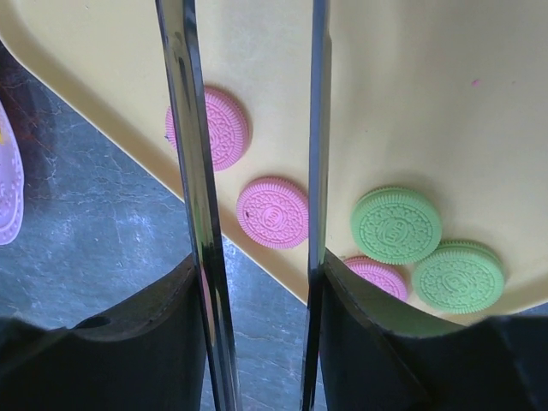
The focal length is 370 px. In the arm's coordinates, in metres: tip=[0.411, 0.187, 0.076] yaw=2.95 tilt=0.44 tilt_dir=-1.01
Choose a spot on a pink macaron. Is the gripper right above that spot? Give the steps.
Pink macaron: at (271, 200)
Going straight down, the gripper lands at: (293, 186)
Offset right in the picture: about -0.012 m
Offset up in the picture: about -0.011 m
Picture right, in the arm's axes = (cos(yaw), sin(yaw)) = (cos(2.95), sin(2.95)) = (-0.982, 0.190)
Picture up, in the arm's axes = (-sin(yaw), cos(yaw)) = (-0.190, -0.982)
Move = offset right * picture right + offset up * picture up = -0.012 * (-0.982, 0.190) + (-0.011) * (-0.190, -0.982) = (0.014, 0.009) m
New position = tip + move = (0.411, 0.187) + (0.014, 0.009) = (0.425, 0.196) m
Distance to move = sqrt(0.014^2 + 0.009^2) = 0.017 m
Lined up (within 0.02 m)? 0.017 < 0.02, so yes
